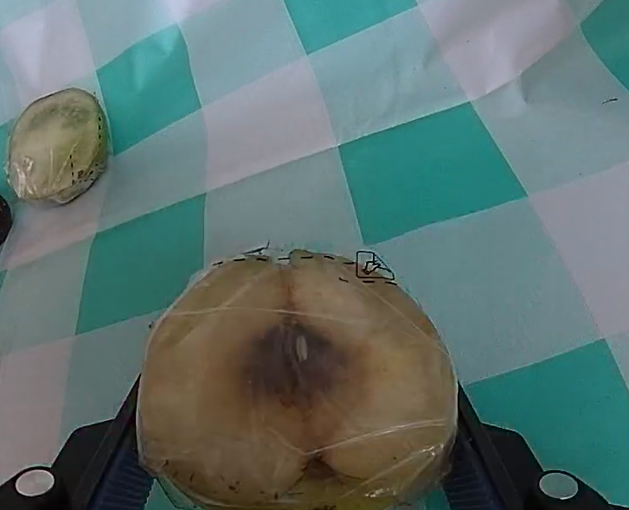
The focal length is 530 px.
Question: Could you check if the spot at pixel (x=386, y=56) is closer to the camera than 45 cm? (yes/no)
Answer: yes

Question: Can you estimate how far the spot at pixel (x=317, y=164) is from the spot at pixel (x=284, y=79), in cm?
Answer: ~5.7 cm

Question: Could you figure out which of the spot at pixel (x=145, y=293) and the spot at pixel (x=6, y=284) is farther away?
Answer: the spot at pixel (x=6, y=284)

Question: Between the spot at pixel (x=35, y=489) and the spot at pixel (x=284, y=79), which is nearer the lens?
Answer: the spot at pixel (x=35, y=489)

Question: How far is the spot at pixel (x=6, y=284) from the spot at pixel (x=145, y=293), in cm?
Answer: ~9.4 cm

